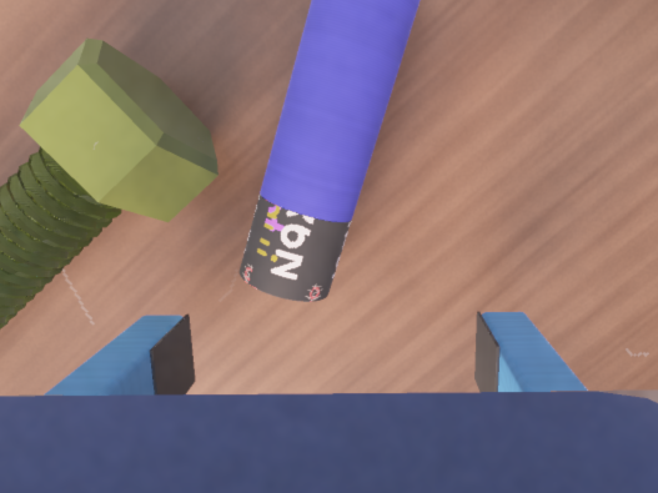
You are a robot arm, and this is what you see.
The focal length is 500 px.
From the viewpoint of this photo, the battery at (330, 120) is 9.7 centimeters away.
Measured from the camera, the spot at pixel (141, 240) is 12.7 centimeters away.
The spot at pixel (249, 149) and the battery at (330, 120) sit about 3.0 centimeters from each other.
